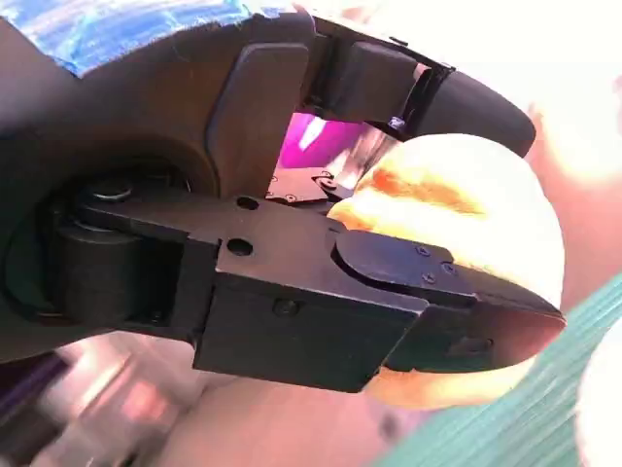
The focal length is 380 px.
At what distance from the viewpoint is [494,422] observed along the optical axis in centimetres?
32.2

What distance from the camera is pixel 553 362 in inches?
13.10

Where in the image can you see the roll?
(466,204)
